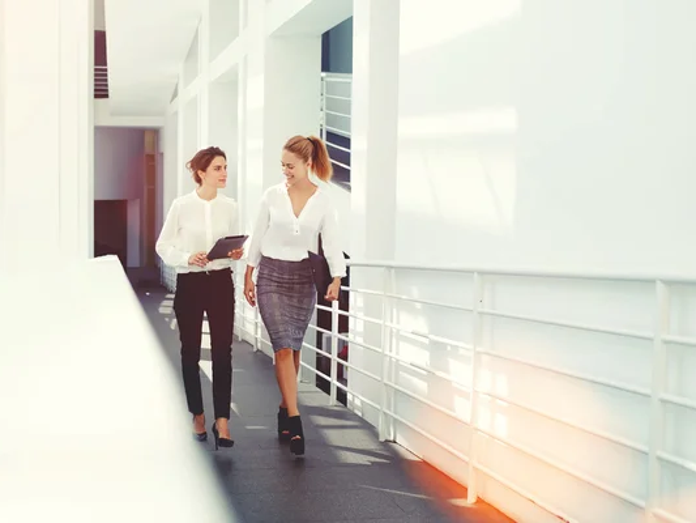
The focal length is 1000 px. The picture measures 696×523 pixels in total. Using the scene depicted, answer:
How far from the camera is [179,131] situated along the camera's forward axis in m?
14.2

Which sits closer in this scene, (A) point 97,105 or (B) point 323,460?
(B) point 323,460

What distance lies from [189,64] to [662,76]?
11.9m

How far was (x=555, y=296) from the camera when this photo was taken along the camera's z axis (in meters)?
2.78

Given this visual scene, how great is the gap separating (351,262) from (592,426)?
212 centimetres

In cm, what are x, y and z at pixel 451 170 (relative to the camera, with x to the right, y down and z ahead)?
(37, -33, 361)

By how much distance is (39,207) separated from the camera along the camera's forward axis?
1.97 m

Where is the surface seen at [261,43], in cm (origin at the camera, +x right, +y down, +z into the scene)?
(-63, -159, 735)

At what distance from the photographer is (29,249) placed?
76.4 inches

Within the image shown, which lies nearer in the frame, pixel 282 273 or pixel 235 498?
pixel 235 498

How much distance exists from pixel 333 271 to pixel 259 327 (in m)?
3.58

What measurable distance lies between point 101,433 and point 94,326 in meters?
0.68

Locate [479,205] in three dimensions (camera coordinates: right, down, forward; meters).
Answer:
(0.44, -0.18, 3.34)

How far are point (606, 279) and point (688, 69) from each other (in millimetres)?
522

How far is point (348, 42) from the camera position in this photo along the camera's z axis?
1052 cm

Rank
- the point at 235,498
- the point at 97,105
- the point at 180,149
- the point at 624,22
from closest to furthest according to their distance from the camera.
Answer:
the point at 624,22 → the point at 235,498 → the point at 180,149 → the point at 97,105

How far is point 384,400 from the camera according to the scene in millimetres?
4034

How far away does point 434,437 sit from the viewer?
3.47 m

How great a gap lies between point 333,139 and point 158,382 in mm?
8277

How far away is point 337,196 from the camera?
7091mm

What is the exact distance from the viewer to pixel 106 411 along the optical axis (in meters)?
1.15

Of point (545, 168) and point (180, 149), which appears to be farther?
point (180, 149)

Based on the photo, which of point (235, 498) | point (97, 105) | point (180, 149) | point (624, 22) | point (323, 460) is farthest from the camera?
point (97, 105)
